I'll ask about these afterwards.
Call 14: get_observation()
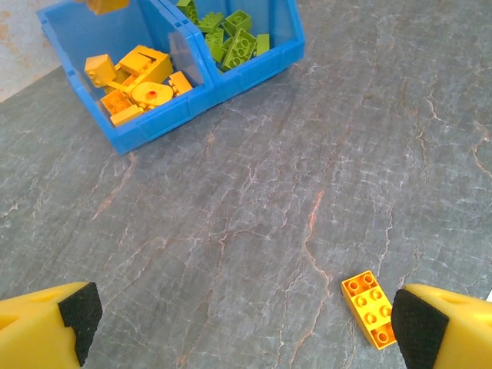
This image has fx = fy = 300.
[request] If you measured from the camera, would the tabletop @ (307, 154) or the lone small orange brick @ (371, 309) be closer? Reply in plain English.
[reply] Looks like the lone small orange brick.
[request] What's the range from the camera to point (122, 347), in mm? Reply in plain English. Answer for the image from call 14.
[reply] Estimated at 300 millimeters.
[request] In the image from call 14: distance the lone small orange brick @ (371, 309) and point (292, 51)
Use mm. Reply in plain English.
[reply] About 349 millimeters.
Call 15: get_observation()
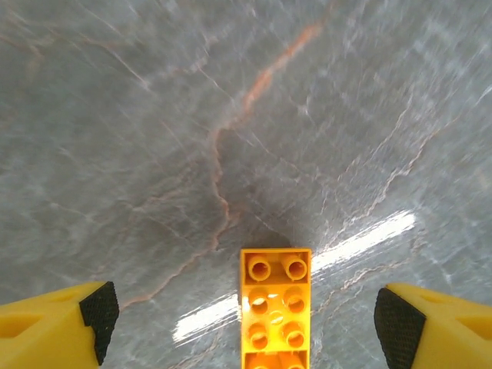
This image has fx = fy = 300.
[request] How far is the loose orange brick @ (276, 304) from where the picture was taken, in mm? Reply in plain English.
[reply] Looks like 135 millimeters.
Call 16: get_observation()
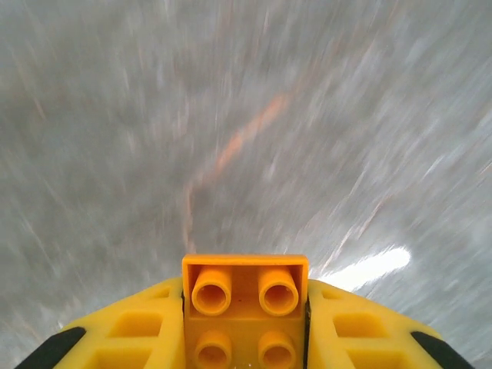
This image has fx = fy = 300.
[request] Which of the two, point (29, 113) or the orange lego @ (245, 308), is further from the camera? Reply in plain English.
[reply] That would be point (29, 113).
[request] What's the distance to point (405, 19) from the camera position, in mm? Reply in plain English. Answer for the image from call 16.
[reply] Close to 177 millimeters.
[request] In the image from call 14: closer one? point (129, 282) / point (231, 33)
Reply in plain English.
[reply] Point (129, 282) is nearer.
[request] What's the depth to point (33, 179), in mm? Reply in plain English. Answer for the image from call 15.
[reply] It's 145 millimeters away.
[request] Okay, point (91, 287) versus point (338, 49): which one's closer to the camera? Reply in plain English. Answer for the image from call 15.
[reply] Point (91, 287) is in front.
